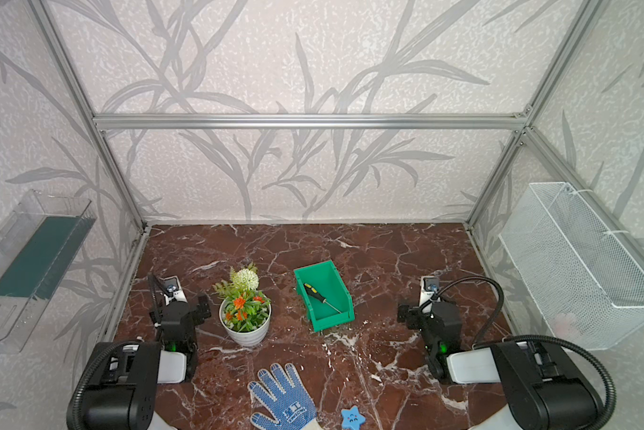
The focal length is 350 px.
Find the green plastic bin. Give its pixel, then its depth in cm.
(323, 292), 105.3 cm
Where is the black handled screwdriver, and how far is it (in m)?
(312, 291), 1.030 m
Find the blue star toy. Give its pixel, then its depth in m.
(353, 418), 0.811 m
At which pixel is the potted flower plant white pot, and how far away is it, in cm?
(244, 312), 82.4 cm
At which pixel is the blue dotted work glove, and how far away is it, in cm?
(295, 421), 81.8 cm
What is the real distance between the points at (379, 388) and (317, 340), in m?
0.197
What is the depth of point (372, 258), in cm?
114.6
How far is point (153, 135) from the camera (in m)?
1.013
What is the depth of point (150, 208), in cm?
122.6
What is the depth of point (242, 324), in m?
0.837
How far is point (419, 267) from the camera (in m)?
1.116
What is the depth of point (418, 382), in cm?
87.9
